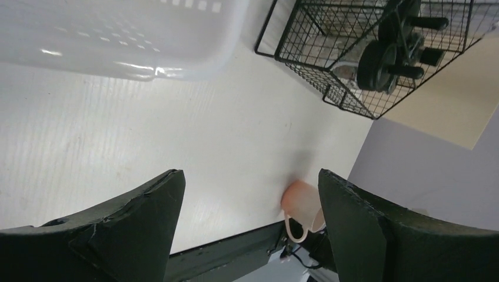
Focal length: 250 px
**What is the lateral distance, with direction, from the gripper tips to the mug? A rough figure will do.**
10 centimetres to the right

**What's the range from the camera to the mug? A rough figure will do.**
55 centimetres

